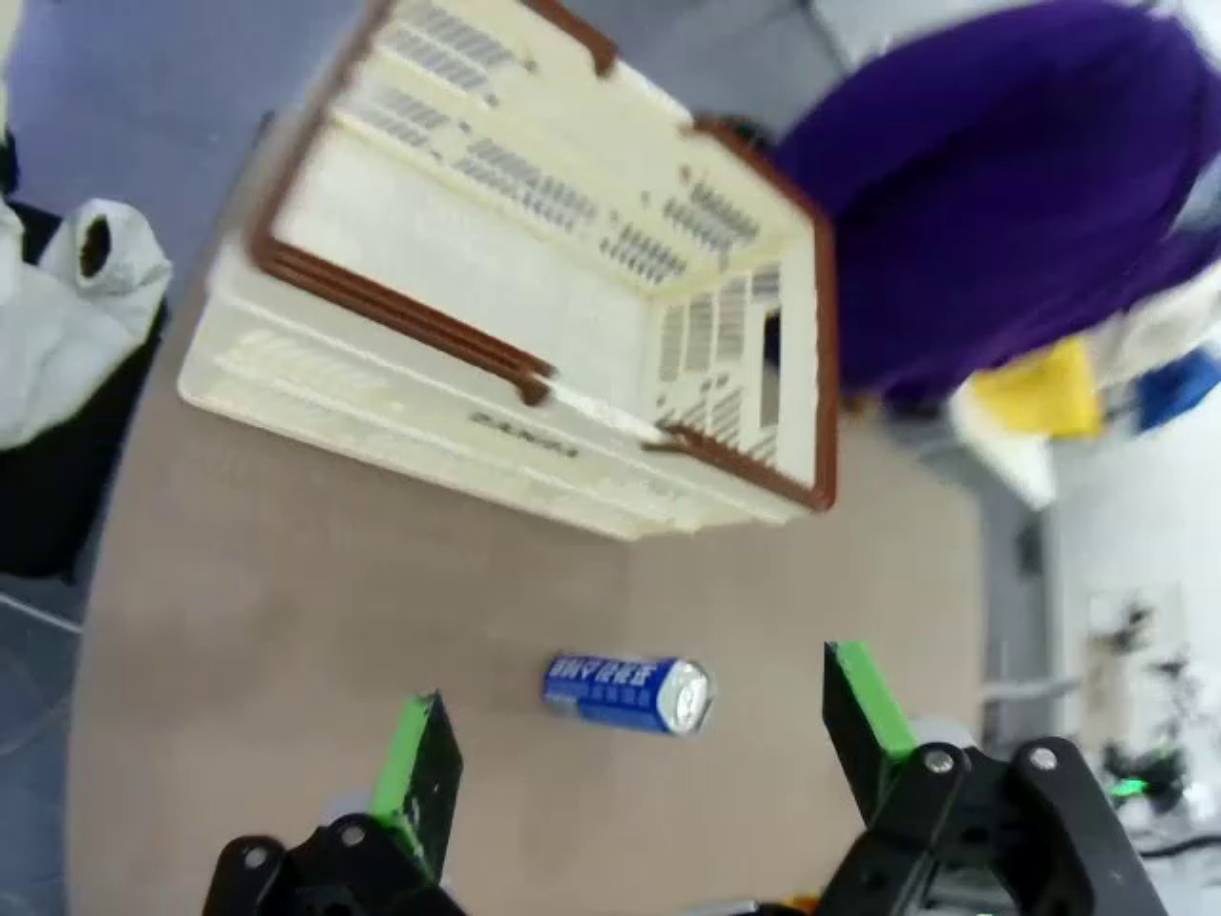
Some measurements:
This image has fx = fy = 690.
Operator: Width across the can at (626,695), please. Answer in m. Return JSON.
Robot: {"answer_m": 0.047}
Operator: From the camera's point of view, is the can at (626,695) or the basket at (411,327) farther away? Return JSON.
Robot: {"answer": "can"}
